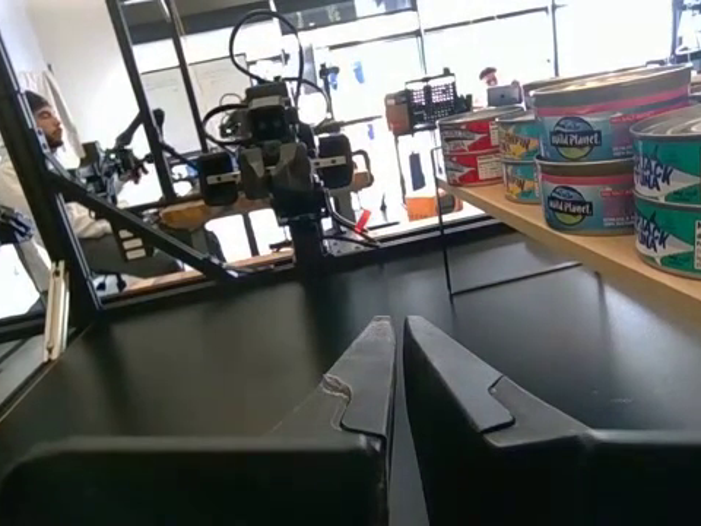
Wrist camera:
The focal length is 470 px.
> Which one is farther, camera-wise: the surface at x=517, y=57 or the surface at x=656, y=345?
surface at x=517, y=57
> Which one is more distant from the lens: the surface at x=624, y=28 or the surface at x=70, y=406?
surface at x=624, y=28
> Can you tell if the surface at x=357, y=298 is closer to the camera than the surface at x=433, y=319? True or false?
False.
